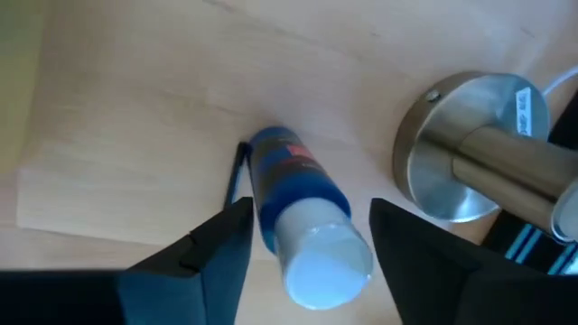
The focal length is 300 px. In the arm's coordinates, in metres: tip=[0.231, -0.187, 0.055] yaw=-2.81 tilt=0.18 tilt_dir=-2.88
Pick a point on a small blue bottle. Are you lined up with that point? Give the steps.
Small blue bottle: pixel (302, 212)
Where the gripper would land: (315, 210)
Error right in the image ≈ -0.009 m
Error up in the image ≈ 0.011 m
Image right, in the arm's axes = (cos(yaw), sin(yaw)) = (cos(-2.81), sin(-2.81)) = (-0.946, -0.326)
Image up, in the arm's axes = (-sin(yaw), cos(yaw)) = (0.326, -0.946)
Move = error right × image right + error up × image up = -0.009 × (-0.946, -0.326) + 0.011 × (0.326, -0.946) = (0.012, -0.007) m
New position = tip + move = (0.231, -0.187) + (0.012, -0.007) = (0.243, -0.194) m
Length of the move = √(0.012² + (-0.007)²) = 0.014 m
Lined up (within 0.02 m)? 0.014 < 0.02, so yes
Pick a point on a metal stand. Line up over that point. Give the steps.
Metal stand: pixel (479, 153)
Where the gripper would land: (315, 210)
Error right in the image ≈ 0.103 m
Error up in the image ≈ 0.002 m
Image right, in the arm's axes = (cos(yaw), sin(yaw)) = (cos(-2.81), sin(-2.81)) = (-0.946, -0.326)
Image up, in the arm's axes = (-sin(yaw), cos(yaw)) = (0.326, -0.946)
Move = error right × image right + error up × image up = 0.103 × (-0.946, -0.326) + 0.002 × (0.326, -0.946) = (-0.097, -0.035) m
New position = tip + move = (0.231, -0.187) + (-0.097, -0.035) = (0.134, -0.222) m
Length of the move = √((-0.097)² + (-0.035)²) = 0.103 m
Lined up before the move (within 0.02 m)? 0.103 ≥ 0.02, so no
